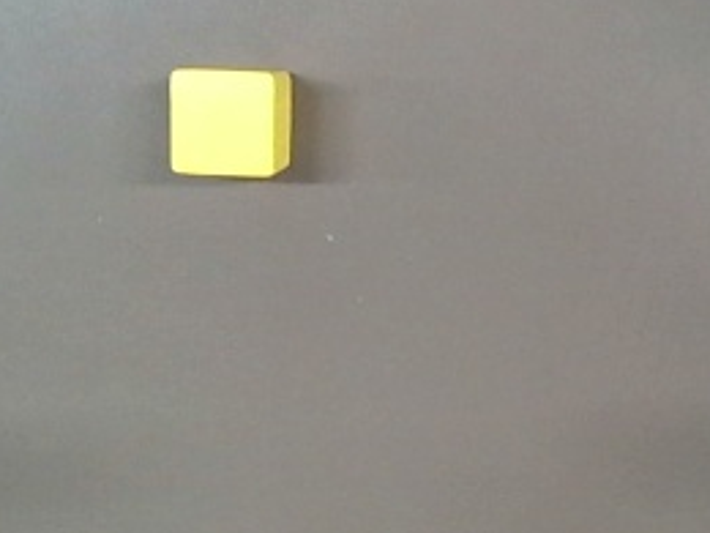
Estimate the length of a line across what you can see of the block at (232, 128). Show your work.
Physical size ≈ 5.1 cm
Endpoints: (232, 69), (232, 179)
Size in pixels = 179 - 69 = 110 px
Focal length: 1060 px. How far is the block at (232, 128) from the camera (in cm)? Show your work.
Depth = focal length * physical size / size in pixels = 1060 * 5.1 / 110 = 49.1 cm
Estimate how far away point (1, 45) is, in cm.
54.5
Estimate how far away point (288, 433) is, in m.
0.576
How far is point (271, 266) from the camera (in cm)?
56.0
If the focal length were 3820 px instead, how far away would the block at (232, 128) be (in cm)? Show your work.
Depth = focal length * physical size / size in pixels = 3820 * 5.1 / 110 = 177.1 cm
